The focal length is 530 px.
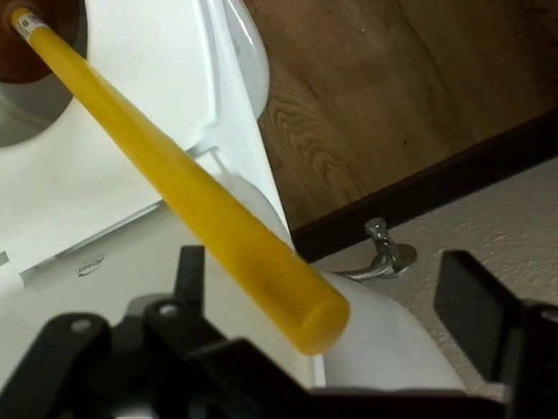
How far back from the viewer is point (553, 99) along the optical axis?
2.422 ft

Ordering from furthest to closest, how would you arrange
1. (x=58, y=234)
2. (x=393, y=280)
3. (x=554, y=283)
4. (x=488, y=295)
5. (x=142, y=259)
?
(x=393, y=280), (x=554, y=283), (x=58, y=234), (x=142, y=259), (x=488, y=295)

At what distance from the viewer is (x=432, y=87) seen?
0.73 m

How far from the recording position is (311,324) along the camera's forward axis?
0.12m

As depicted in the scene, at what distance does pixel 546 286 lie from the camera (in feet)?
1.80

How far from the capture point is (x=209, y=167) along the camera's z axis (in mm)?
361

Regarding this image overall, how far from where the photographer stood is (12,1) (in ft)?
1.39

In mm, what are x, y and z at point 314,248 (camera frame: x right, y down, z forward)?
(51, 59, 800)

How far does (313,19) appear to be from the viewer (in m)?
0.69

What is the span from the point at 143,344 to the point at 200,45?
10.63 inches

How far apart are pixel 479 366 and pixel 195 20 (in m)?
0.27

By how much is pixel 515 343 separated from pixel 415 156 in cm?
69.6

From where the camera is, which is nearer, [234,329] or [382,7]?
[234,329]

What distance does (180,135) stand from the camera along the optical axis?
374 mm

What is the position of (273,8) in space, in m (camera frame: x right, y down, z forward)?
(-0.008, -0.257, 0.680)

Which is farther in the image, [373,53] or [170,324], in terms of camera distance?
[373,53]

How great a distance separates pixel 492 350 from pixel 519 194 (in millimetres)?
617

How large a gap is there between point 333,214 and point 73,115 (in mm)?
513

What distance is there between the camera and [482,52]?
0.71 m

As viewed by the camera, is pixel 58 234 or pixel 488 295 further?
pixel 58 234

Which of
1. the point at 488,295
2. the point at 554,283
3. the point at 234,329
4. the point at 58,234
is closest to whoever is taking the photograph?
the point at 488,295

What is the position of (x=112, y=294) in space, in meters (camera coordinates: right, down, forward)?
(-0.113, 0.058, 0.350)

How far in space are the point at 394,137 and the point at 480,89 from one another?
12.4 cm
